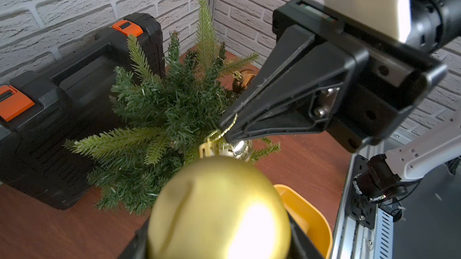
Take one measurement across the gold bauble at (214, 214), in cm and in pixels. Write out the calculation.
Physical size ~ 5.2 cm
Endpoints: (151, 214), (286, 214)
Size in pixels = 286 - 151 = 135 px
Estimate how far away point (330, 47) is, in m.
0.12
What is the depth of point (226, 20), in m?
0.87
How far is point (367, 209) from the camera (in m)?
0.53
